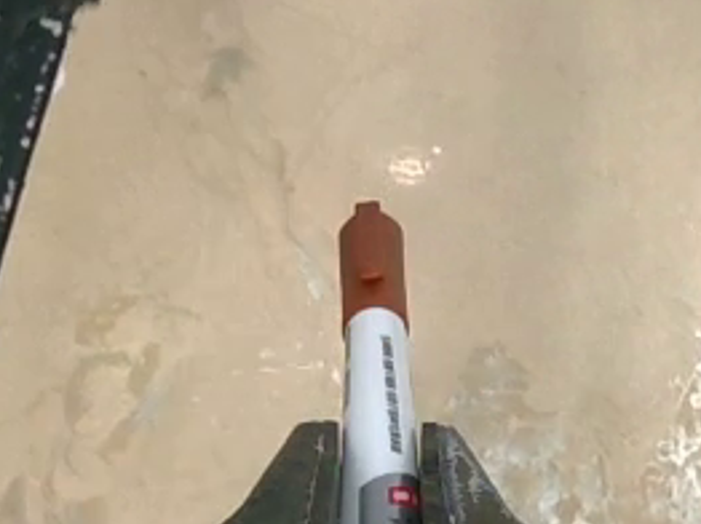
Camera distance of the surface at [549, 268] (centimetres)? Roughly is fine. approximately 34 cm
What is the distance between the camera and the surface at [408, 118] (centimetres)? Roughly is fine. approximately 38 cm
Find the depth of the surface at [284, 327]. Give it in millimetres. approximately 356 mm
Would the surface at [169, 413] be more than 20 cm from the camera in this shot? yes
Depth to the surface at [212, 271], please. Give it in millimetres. approximately 371 mm
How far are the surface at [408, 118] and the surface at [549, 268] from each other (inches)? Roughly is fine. approximately 3 in
